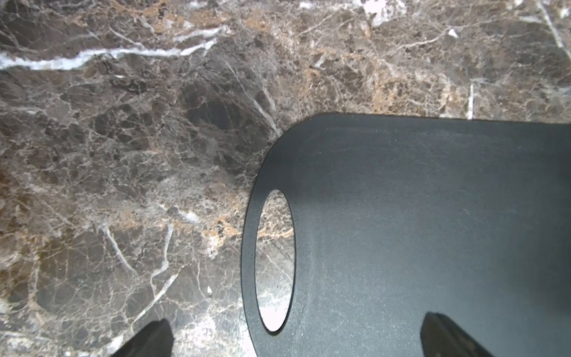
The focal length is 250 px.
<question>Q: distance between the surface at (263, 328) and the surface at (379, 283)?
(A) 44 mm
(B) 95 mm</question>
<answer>B</answer>
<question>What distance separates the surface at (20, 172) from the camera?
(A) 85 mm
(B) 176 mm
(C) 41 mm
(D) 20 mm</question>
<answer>B</answer>
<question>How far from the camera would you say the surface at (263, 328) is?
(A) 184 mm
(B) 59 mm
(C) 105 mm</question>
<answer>A</answer>
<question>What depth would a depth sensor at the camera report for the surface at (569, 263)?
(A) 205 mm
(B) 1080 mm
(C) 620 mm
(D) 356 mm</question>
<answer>A</answer>
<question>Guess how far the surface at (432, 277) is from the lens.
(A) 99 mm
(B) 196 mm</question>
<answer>B</answer>
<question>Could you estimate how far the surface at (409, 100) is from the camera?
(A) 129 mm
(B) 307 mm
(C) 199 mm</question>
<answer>C</answer>
